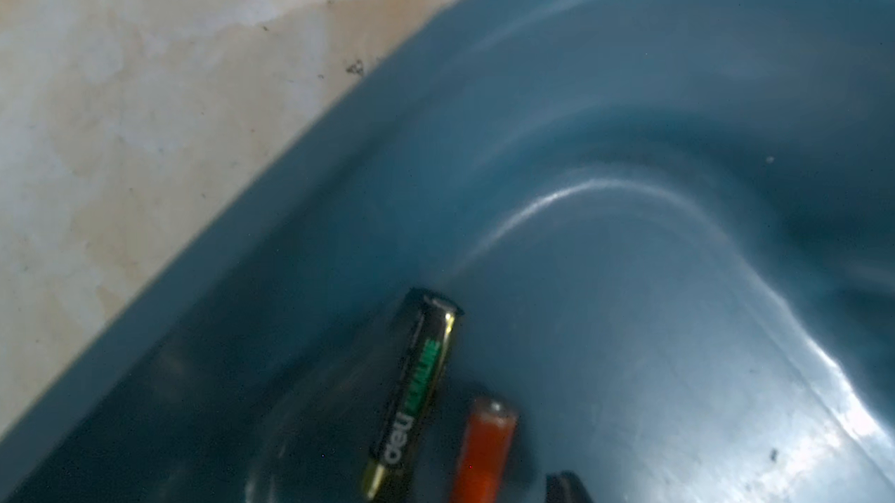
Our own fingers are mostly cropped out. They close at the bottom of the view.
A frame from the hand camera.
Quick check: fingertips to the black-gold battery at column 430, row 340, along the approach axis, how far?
0.8 inches
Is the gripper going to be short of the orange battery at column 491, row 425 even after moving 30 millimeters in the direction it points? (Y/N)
N
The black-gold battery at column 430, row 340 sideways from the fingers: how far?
Left: 0.5 inches
